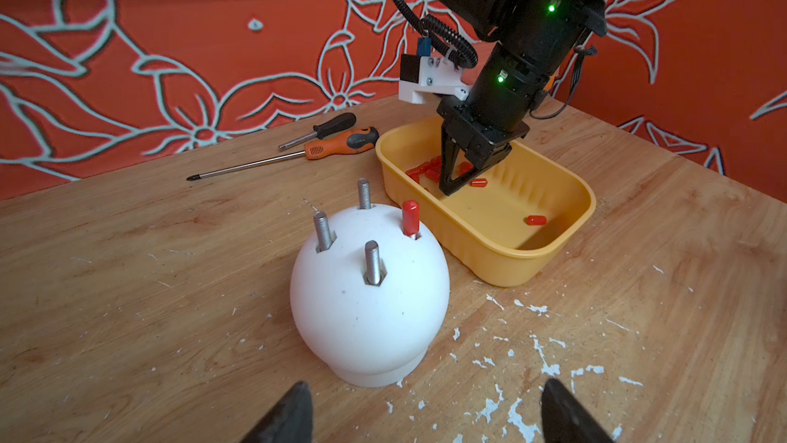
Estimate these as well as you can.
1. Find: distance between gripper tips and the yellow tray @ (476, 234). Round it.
20 cm
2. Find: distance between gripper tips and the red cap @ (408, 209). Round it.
12 cm
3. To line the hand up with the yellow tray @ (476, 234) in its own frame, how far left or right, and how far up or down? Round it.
right: 5 cm, down: 5 cm
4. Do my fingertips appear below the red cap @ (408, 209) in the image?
yes
